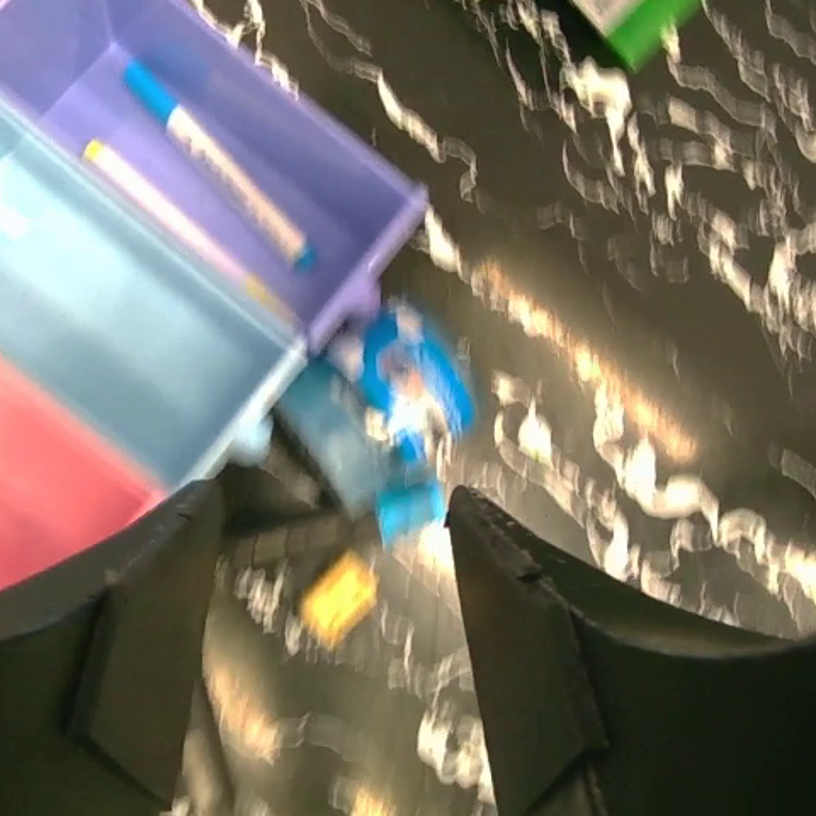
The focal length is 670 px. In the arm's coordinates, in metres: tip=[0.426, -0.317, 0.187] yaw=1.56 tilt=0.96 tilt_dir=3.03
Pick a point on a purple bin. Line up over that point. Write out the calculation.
Purple bin: pixel (308, 187)
Where the gripper would land: (284, 484)
Error right in the picture ≈ 0.006 m
Error up in the picture ≈ 0.139 m
Picture right, in the arm's axes = (cos(yaw), sin(yaw)) = (cos(1.56), sin(1.56)) = (0.011, 1.000)
Picture up, in the arm's axes = (-sin(yaw), cos(yaw)) = (-1.000, 0.011)
Move = error right × picture right + error up × picture up = 0.006 × (0.011, 1.000) + 0.139 × (-1.000, 0.011) = (-0.139, 0.008) m
Goal = tip + move = (0.426, -0.317) + (-0.139, 0.008) = (0.287, -0.309) m
Length of the move = √((-0.139)² + 0.008²) = 0.139 m
Lined up before the move (within 0.02 m)? 0.139 ≥ 0.02, so no
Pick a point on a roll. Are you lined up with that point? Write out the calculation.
Roll: pixel (407, 383)
Where the gripper would land: (284, 484)
Error right in the picture ≈ 0.044 m
Error up in the picture ≈ 0.041 m
Picture right, in the arm's axes = (cos(yaw), sin(yaw)) = (cos(1.56), sin(1.56)) = (0.011, 1.000)
Picture up, in the arm's axes = (-sin(yaw), cos(yaw)) = (-1.000, 0.011)
Move = error right × picture right + error up × picture up = 0.044 × (0.011, 1.000) + 0.041 × (-1.000, 0.011) = (-0.041, 0.044) m
Goal = tip + move = (0.426, -0.317) + (-0.041, 0.044) = (0.385, -0.273) m
Length of the move = √((-0.041)² + 0.044²) = 0.060 m
Lined up (within 0.02 m)? 0.060 ≥ 0.02, so no
